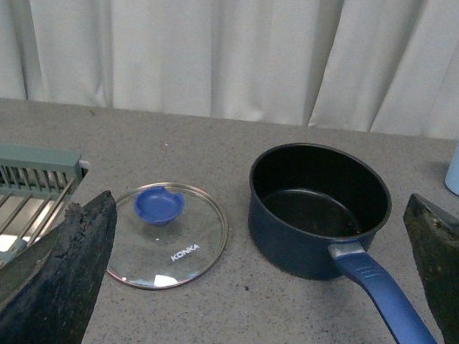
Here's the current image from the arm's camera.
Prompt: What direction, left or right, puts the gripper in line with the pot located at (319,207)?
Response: Right, judging by the image.

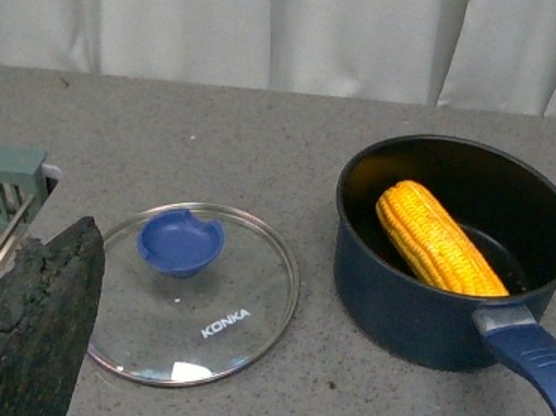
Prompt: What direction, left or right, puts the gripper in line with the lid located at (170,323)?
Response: Left, judging by the image.

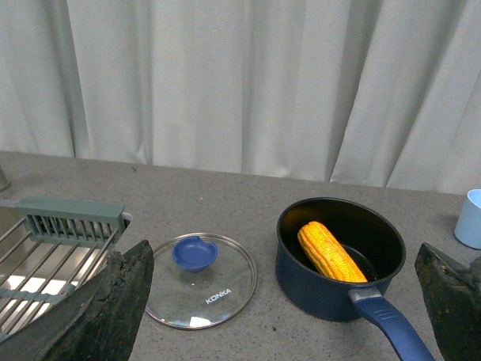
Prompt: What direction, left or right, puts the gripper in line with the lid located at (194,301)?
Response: Left, judging by the image.

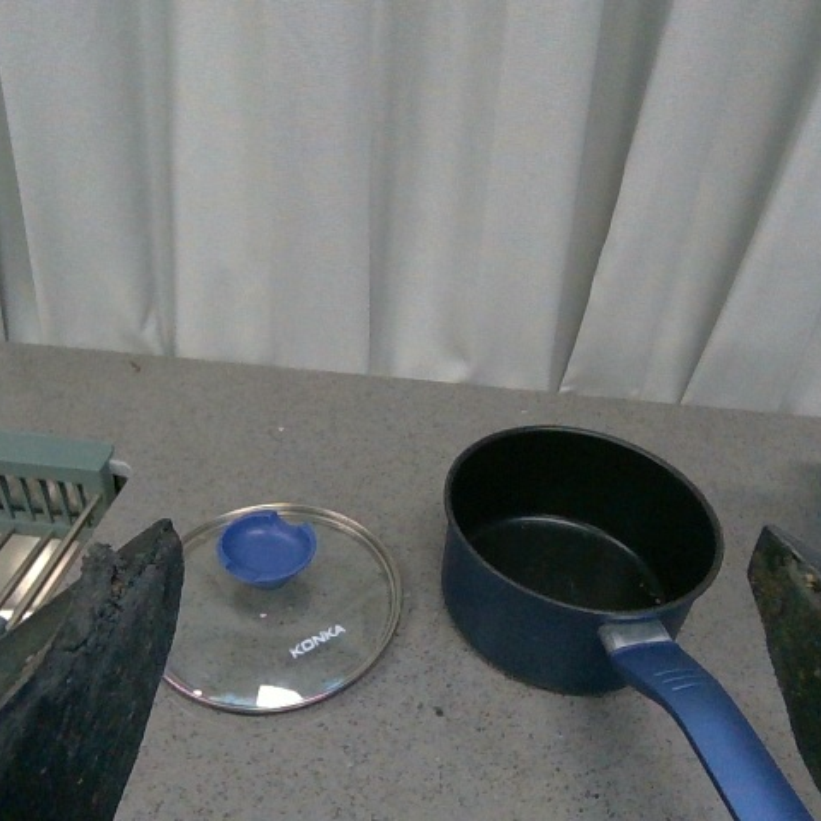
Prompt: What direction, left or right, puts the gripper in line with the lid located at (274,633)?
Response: Left, judging by the image.

